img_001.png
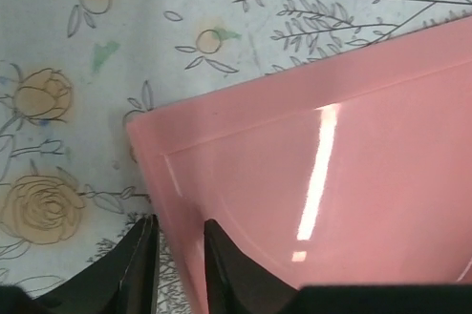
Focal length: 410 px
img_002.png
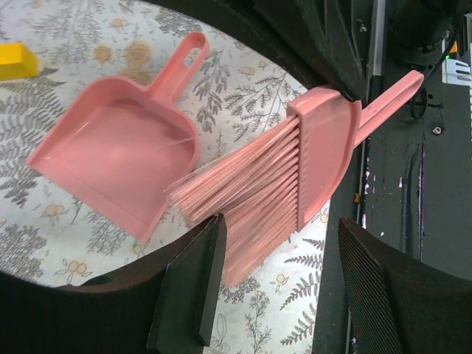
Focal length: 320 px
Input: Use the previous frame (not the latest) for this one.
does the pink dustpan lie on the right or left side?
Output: right
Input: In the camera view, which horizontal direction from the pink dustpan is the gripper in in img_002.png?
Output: right
